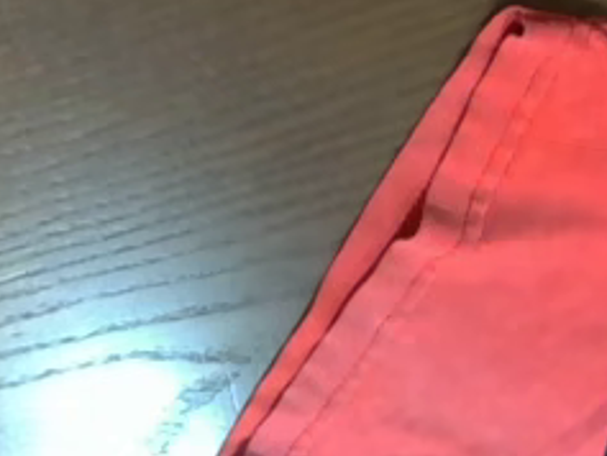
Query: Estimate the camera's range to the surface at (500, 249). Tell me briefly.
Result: About 25.6 cm.
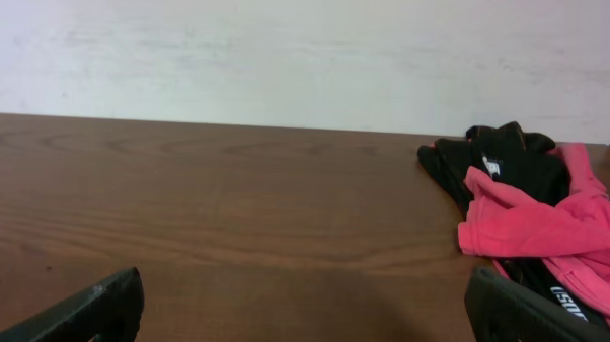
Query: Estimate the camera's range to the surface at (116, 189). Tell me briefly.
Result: About 42.0 cm.
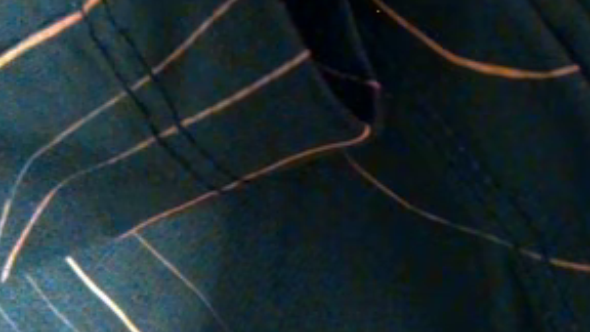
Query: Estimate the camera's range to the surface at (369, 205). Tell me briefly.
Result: About 8.8 cm.
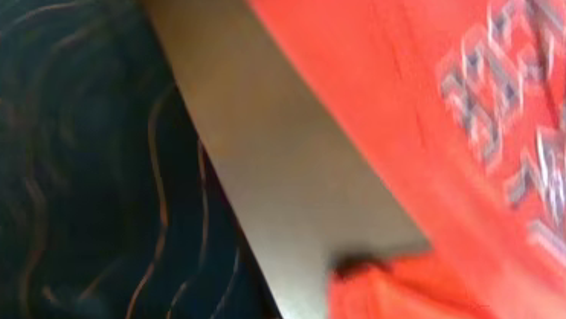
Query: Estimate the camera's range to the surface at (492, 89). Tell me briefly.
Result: About 27.2 cm.
